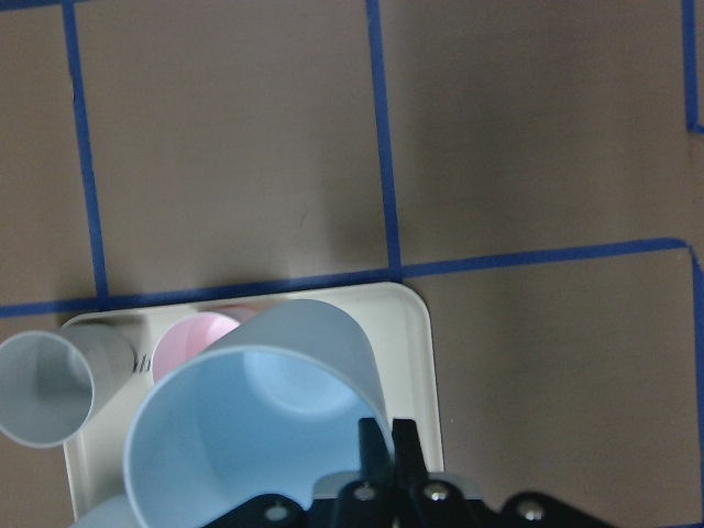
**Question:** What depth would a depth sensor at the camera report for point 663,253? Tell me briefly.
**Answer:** About 42.9 cm.

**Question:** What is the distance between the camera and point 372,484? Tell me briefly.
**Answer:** Its depth is about 11.6 cm.

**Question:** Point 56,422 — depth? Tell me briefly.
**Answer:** Roughly 37.6 cm.

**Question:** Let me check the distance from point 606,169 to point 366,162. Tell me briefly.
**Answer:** About 20.1 cm.

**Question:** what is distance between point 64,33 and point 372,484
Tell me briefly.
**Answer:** Approximately 45.7 cm.

